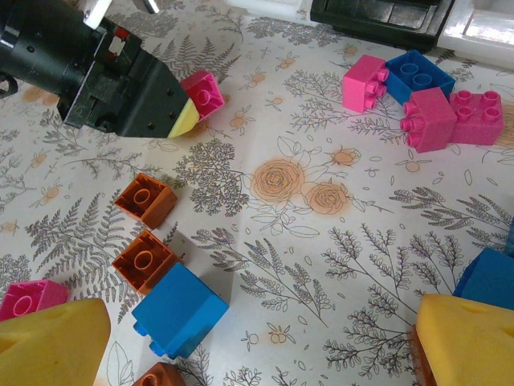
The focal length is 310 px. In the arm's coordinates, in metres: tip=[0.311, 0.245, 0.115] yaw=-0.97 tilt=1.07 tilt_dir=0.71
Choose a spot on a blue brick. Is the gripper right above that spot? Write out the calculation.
Blue brick: pixel (486, 281)
Where the gripper would land: (300, 359)
Offset right in the picture ≈ 0.093 m
Offset up in the picture ≈ 0.024 m
Picture right, in the arm's axes = (cos(yaw), sin(yaw)) = (cos(-0.97), sin(-0.97)) = (0.565, -0.825)
Picture up, in the arm's axes = (-sin(yaw), cos(yaw)) = (0.825, 0.565)
Move = offset right × picture right + offset up × picture up = 0.093 × (0.565, -0.825) + 0.024 × (0.825, 0.565) = (0.072, -0.063) m
New position = tip + move = (0.311, 0.245) + (0.072, -0.063) = (0.383, 0.182) m
Length of the move = √(0.072² + (-0.063)²) = 0.096 m
Lined up (within 0.02 m)? 0.096 ≥ 0.02, so no
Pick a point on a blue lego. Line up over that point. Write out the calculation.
Blue lego: pixel (181, 310)
Where the gripper would land: (300, 359)
Offset right in the picture ≈ -0.060 m
Offset up in the picture ≈ 0.023 m
Picture right, in the arm's axes = (cos(yaw), sin(yaw)) = (cos(-0.97), sin(-0.97)) = (0.565, -0.825)
Picture up, in the arm's axes = (-sin(yaw), cos(yaw)) = (0.825, 0.565)
Move = offset right × picture right + offset up × picture up = -0.060 × (0.565, -0.825) + 0.023 × (0.825, 0.565) = (-0.015, 0.062) m
New position = tip + move = (0.311, 0.245) + (-0.015, 0.062) = (0.296, 0.307) m
Length of the move = √((-0.015)² + 0.062²) = 0.064 m
Already lined up (within 0.02 m)? 0.064 ≥ 0.02, so no
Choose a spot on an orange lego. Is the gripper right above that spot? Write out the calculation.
Orange lego: pixel (147, 200)
Where the gripper would land: (300, 359)
Offset right in the picture ≈ -0.100 m
Offset up in the picture ≈ 0.105 m
Picture right, in the arm's axes = (cos(yaw), sin(yaw)) = (cos(-0.97), sin(-0.97)) = (0.565, -0.825)
Picture up, in the arm's axes = (-sin(yaw), cos(yaw)) = (0.825, 0.565)
Move = offset right × picture right + offset up × picture up = -0.100 × (0.565, -0.825) + 0.105 × (0.825, 0.565) = (0.030, 0.142) m
New position = tip + move = (0.311, 0.245) + (0.030, 0.142) = (0.341, 0.387) m
Length of the move = √(0.030² + 0.142²) = 0.145 m
Lined up (within 0.02 m)? 0.145 ≥ 0.02, so no
